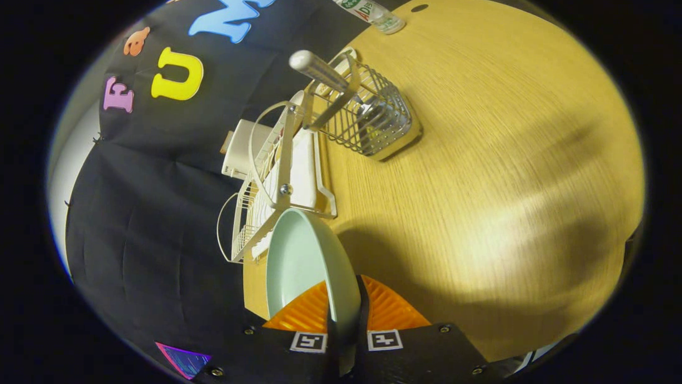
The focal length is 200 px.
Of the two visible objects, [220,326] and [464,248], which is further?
[220,326]

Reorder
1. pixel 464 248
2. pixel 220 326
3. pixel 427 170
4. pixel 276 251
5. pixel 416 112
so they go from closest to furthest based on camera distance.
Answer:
pixel 464 248
pixel 427 170
pixel 416 112
pixel 276 251
pixel 220 326

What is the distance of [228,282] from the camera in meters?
0.825

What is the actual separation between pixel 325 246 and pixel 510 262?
0.120 metres

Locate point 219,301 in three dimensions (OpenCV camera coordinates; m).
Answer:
(-0.615, 0.617, 0.743)

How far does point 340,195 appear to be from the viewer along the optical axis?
279mm

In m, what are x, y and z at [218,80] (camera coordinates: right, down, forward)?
(-0.509, -0.528, 0.611)

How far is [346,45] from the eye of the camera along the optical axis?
56.5 centimetres

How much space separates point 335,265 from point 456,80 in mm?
239

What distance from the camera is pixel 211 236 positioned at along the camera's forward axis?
0.888 m

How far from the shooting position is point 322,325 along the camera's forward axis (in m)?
0.077

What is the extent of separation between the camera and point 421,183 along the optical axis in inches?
6.81

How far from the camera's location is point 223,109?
2.435 ft

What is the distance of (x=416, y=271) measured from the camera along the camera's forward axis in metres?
0.145

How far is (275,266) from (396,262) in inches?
6.40

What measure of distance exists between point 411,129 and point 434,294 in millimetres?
168

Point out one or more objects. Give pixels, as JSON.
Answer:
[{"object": "pale green round plate", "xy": [309, 264]}]

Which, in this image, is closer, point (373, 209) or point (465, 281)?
point (465, 281)
